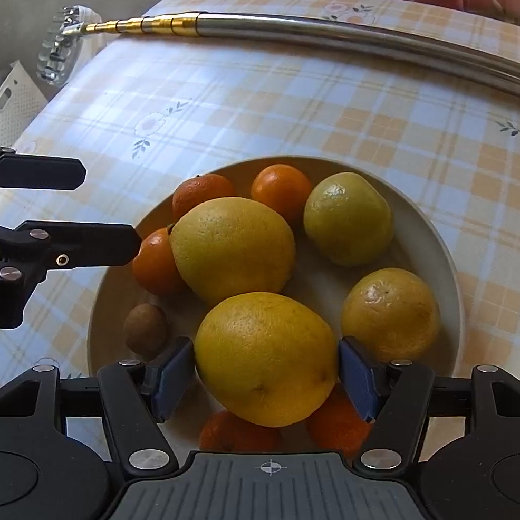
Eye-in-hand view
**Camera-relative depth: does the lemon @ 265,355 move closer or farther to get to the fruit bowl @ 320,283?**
Farther

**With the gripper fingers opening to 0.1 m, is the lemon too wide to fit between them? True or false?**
False

